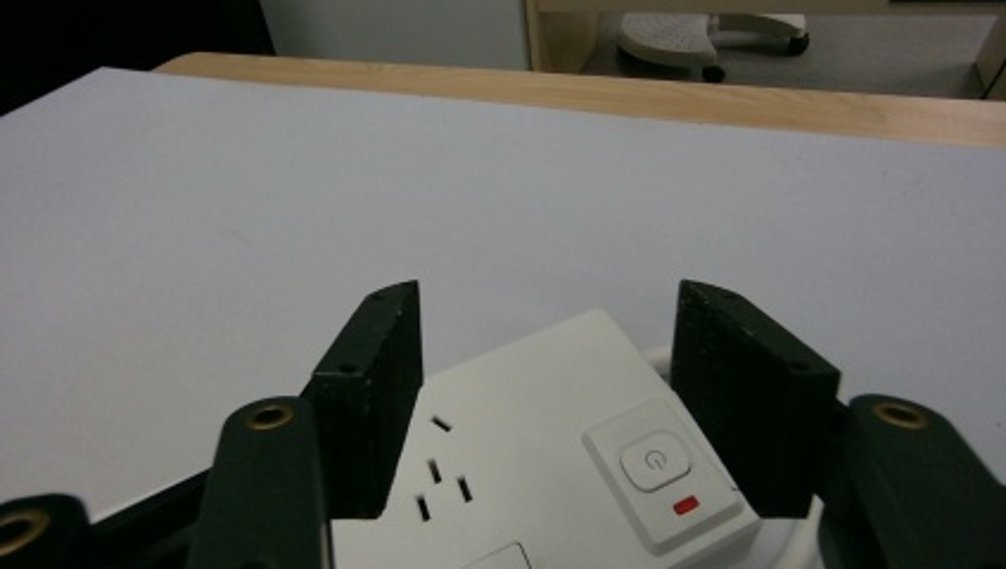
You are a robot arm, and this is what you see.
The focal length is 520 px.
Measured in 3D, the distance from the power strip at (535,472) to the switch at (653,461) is 3.3 cm.
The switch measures 1.8 cm across.
